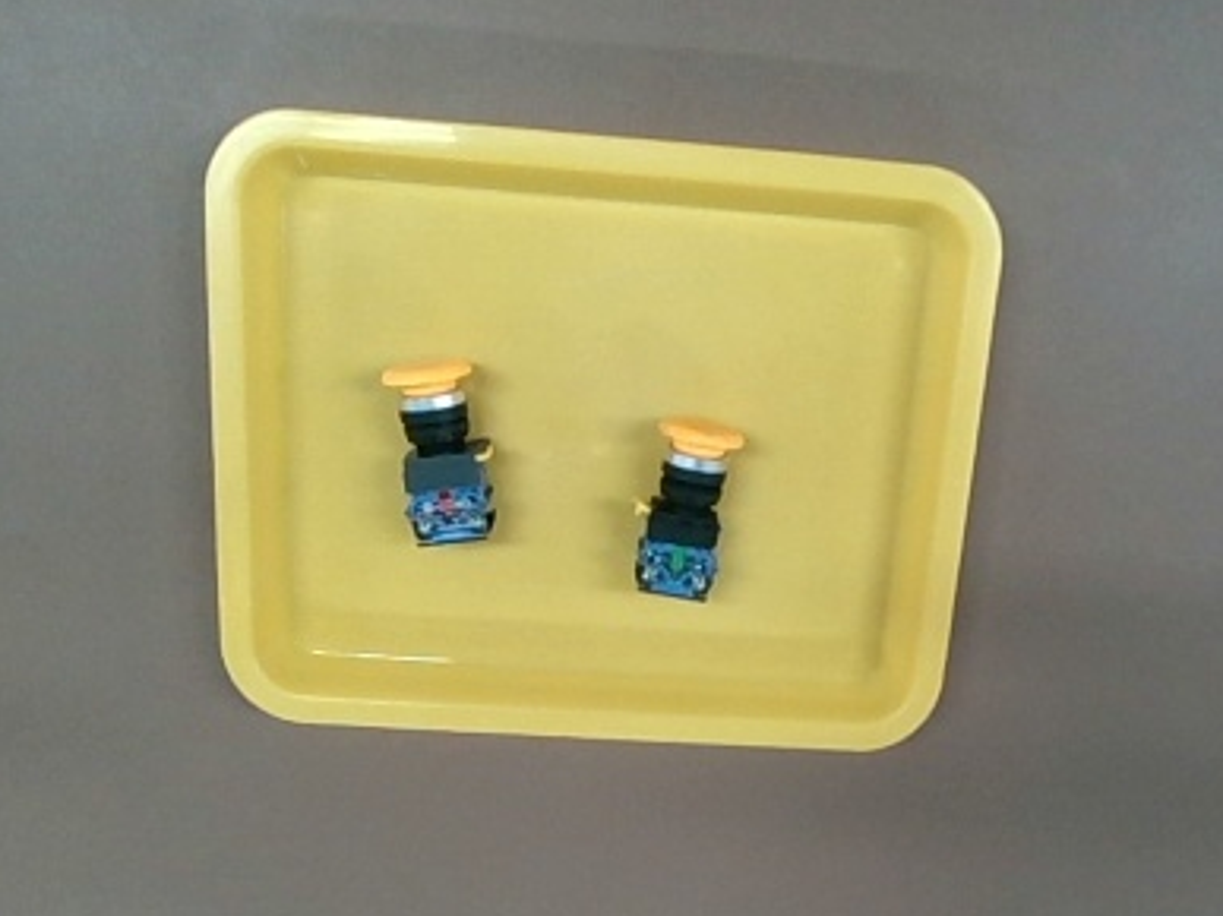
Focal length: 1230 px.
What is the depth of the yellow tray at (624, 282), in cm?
53.8
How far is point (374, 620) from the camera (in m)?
0.583
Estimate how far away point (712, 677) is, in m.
0.601
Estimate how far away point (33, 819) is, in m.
0.601
